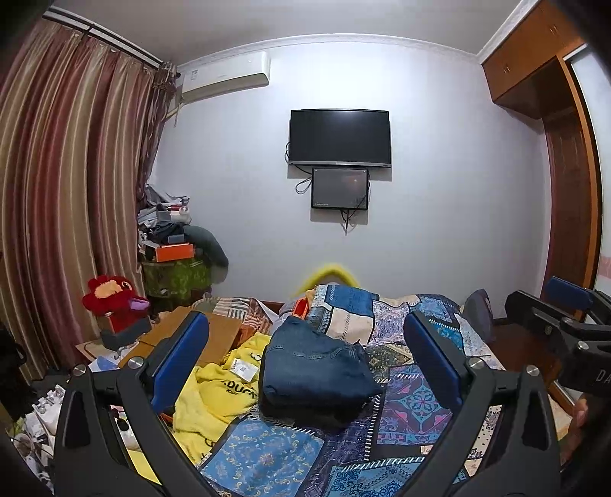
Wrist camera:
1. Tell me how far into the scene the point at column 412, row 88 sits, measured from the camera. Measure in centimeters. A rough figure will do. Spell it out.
one hundred forty centimetres
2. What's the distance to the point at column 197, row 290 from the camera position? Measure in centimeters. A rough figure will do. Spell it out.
one hundred sixty-one centimetres
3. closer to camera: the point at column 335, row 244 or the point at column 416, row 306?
the point at column 416, row 306
